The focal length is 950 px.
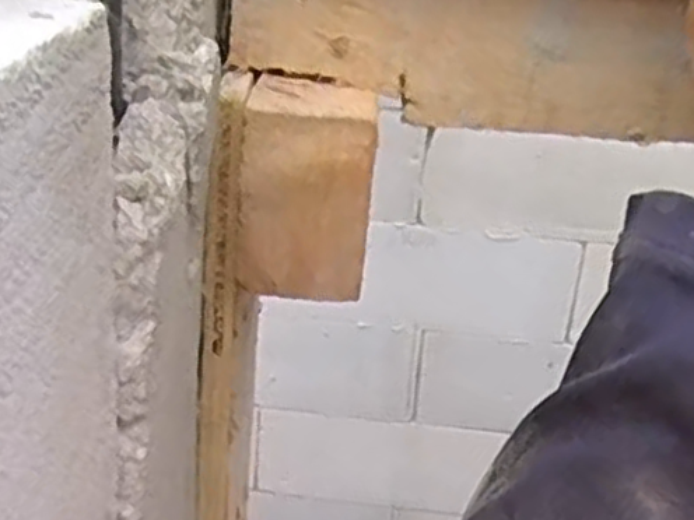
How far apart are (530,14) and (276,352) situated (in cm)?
165.5

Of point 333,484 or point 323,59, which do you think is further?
point 333,484

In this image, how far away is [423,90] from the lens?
28.7 centimetres

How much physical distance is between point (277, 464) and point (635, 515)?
182.1 centimetres

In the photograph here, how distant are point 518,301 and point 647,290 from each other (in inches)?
61.09

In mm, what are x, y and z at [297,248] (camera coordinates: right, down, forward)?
(-14, -3, 273)

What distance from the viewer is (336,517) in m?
2.032

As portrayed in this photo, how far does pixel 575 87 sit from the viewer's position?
287 mm

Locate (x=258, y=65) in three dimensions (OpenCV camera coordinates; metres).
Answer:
(-0.026, -0.058, 0.283)

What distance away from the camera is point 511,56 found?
0.926 feet

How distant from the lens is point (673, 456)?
0.207m

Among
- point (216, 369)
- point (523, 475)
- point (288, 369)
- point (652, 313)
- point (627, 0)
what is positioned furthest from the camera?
point (288, 369)

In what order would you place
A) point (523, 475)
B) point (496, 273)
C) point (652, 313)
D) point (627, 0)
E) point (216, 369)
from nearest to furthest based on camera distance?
point (652, 313)
point (523, 475)
point (627, 0)
point (216, 369)
point (496, 273)

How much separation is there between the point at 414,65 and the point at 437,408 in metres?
1.706

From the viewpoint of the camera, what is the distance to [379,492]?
2.032 metres

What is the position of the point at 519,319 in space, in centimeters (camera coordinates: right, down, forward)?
(31.9, 11.0, 175.9)

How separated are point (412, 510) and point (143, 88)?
6.315 feet

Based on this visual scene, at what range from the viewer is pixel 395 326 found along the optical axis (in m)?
1.864

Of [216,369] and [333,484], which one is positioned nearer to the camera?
[216,369]

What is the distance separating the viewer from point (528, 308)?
68.29 inches

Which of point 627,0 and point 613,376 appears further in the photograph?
point 627,0

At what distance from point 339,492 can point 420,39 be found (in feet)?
5.994

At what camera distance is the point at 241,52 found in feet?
0.924
